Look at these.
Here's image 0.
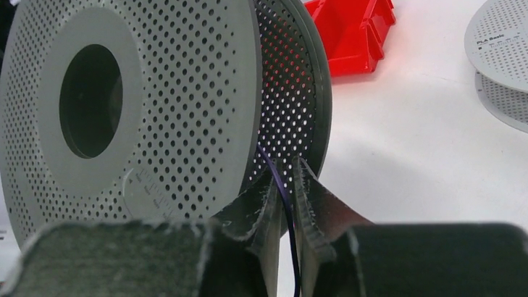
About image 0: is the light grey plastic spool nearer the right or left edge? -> Left
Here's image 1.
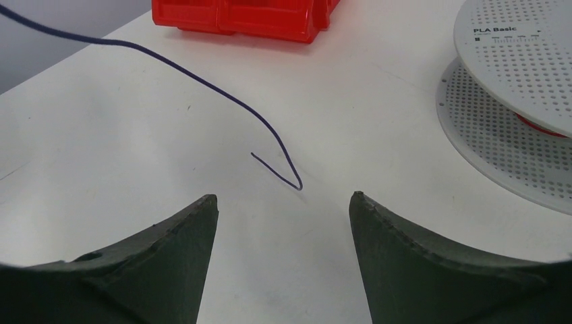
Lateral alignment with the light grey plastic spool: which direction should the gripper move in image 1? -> Right
